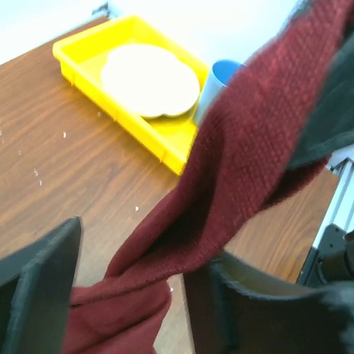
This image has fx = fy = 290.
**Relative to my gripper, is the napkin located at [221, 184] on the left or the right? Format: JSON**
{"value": "right"}

